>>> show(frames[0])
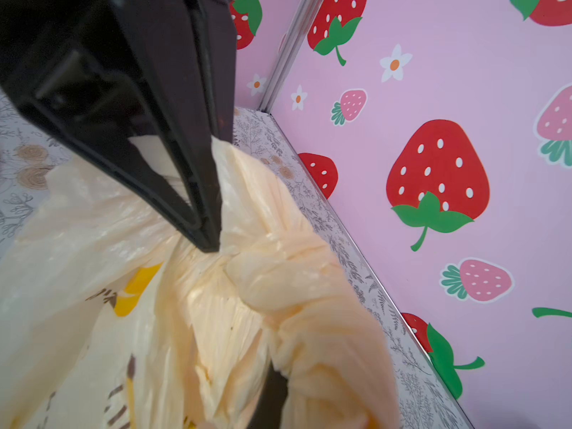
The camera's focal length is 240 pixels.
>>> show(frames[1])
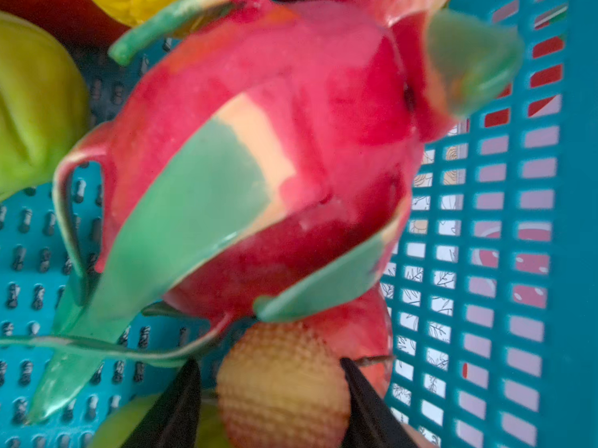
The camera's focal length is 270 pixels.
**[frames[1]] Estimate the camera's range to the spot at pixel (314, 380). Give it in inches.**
3.0 inches.

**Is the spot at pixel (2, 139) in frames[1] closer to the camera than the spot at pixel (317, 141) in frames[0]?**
Yes.

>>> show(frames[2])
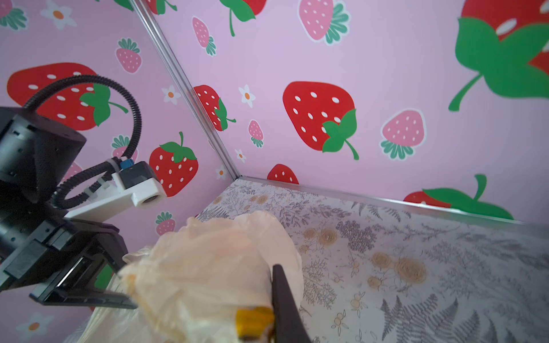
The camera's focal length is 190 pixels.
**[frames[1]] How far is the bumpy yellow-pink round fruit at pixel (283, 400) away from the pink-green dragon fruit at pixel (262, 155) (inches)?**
2.4 inches.

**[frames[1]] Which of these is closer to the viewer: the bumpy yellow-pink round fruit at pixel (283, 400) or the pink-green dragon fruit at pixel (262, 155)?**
The pink-green dragon fruit.

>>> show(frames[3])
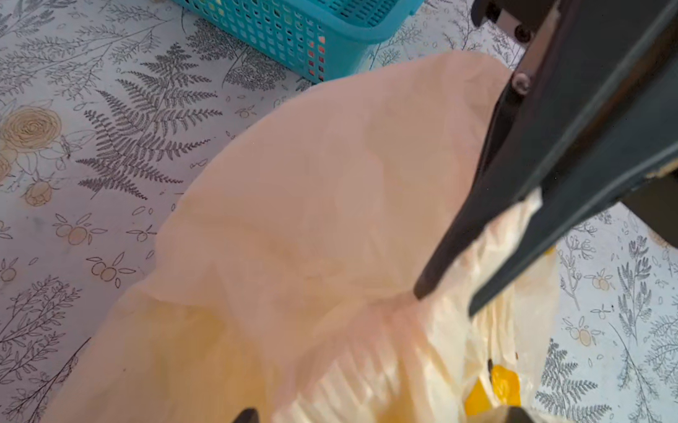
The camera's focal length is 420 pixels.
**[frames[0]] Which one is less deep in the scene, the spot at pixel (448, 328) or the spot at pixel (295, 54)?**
The spot at pixel (448, 328).

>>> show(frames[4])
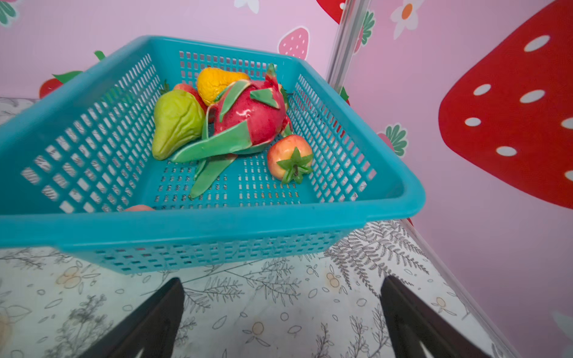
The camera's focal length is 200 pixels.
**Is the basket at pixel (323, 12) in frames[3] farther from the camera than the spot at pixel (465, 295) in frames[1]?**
Yes.

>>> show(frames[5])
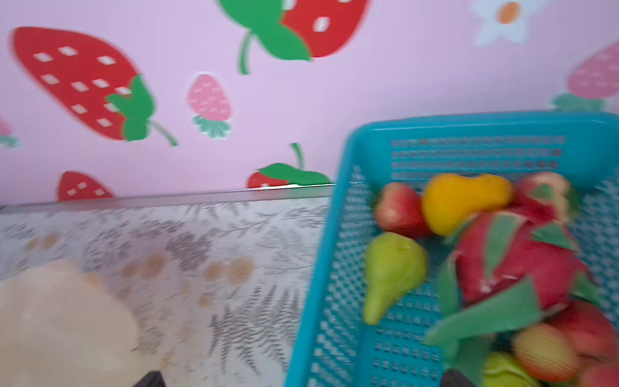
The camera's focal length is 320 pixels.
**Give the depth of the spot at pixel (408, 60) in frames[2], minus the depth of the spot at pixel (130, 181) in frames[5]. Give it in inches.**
-11.8 inches.

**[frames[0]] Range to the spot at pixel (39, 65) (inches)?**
2.6 inches.

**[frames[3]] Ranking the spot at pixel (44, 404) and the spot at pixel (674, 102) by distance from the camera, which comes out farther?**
The spot at pixel (44, 404).

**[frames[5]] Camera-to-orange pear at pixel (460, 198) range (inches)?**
12.9 inches.

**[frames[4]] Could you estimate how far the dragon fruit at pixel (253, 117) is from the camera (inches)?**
9.9 inches.

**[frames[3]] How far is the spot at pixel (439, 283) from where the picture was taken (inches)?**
2.9 inches.

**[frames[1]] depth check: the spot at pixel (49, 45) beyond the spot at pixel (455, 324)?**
No.

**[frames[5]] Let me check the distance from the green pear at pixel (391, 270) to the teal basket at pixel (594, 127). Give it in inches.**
8.8 inches.

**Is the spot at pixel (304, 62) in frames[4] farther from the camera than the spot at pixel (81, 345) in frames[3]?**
Yes.

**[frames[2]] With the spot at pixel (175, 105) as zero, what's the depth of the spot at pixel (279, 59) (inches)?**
-11.0 inches.

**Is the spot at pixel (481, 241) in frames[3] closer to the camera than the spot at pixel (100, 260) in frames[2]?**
Yes.

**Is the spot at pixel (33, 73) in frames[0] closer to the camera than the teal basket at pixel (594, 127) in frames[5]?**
Yes.

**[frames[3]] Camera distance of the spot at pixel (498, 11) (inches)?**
4.8 inches.

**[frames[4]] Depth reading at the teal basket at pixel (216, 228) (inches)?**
3.9 inches.

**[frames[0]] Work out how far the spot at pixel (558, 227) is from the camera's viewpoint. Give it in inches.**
12.6 inches.

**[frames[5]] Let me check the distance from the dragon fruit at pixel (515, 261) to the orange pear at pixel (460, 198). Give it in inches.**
3.4 inches.

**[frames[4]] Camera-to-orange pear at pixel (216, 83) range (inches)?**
11.9 inches.

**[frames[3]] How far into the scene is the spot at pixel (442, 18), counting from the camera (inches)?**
19.5 inches.

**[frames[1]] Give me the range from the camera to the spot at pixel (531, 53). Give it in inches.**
4.4 inches.

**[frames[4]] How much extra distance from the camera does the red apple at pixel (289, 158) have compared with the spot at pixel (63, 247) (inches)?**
6.4 inches.

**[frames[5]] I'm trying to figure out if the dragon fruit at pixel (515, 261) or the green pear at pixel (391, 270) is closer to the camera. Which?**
The dragon fruit.

